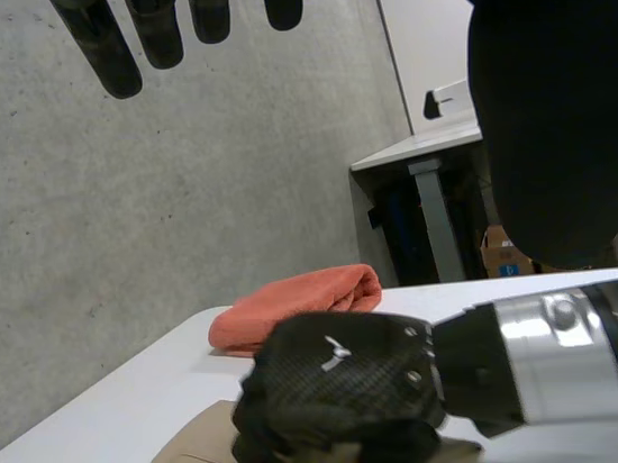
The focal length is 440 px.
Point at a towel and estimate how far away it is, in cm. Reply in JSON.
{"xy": [242, 328], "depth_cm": 62.5}
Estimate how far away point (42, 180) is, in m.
0.695
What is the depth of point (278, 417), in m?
0.231
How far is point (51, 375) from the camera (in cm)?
65.2
